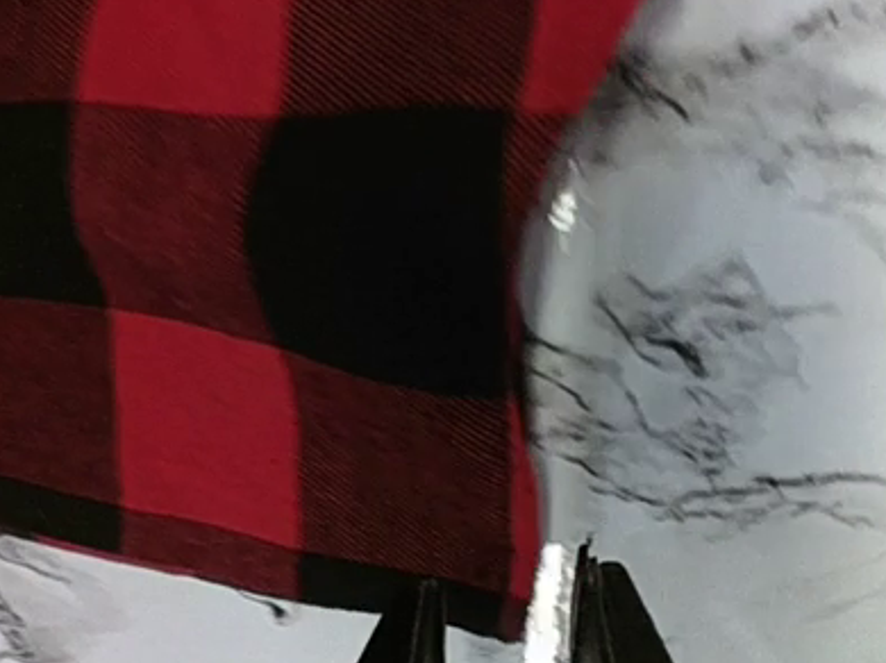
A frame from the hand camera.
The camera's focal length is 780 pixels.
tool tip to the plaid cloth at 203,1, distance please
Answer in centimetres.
9.8 centimetres
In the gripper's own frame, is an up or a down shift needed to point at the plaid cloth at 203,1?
up
